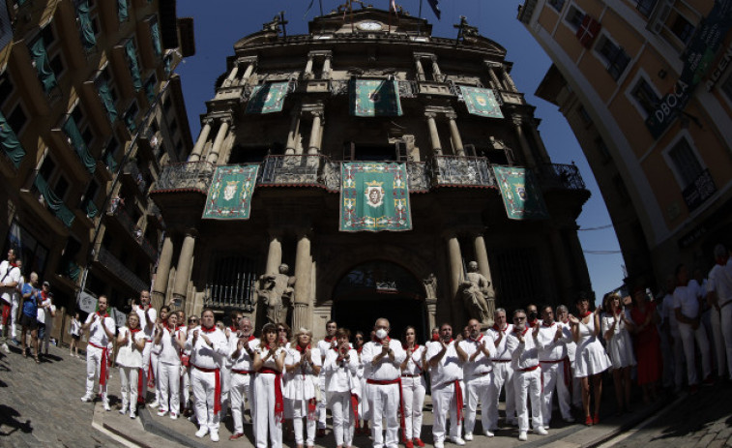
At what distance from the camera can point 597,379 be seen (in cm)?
627

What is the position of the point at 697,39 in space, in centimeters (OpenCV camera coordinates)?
(982, -547, 1162)

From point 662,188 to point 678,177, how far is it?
0.68 metres

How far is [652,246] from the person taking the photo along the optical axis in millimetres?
14188

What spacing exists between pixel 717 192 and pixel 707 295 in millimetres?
7457

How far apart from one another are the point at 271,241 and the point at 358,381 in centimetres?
788

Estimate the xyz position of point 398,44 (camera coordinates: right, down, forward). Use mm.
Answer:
(1696, -9229, 20250)

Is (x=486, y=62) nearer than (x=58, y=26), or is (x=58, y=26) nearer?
(x=58, y=26)

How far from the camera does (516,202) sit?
14117mm

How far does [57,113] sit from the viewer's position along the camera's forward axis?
1608 centimetres

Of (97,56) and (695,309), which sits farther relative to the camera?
(97,56)

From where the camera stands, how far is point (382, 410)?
6012mm

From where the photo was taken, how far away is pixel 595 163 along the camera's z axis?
18703 millimetres

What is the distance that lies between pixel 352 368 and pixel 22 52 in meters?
15.9

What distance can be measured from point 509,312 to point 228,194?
1119cm

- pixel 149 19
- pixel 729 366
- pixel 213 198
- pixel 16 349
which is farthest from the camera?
pixel 149 19

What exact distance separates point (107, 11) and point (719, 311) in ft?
80.1

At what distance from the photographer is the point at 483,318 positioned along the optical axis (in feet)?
37.7

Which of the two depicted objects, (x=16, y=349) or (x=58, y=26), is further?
(x=58, y=26)

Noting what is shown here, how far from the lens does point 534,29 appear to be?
786 inches

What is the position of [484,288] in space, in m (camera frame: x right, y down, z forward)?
(3.62, 1.97, 11.95)

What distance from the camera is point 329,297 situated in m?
14.0

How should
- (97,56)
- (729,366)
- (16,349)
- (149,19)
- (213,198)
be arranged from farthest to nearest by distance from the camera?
1. (149,19)
2. (97,56)
3. (213,198)
4. (16,349)
5. (729,366)
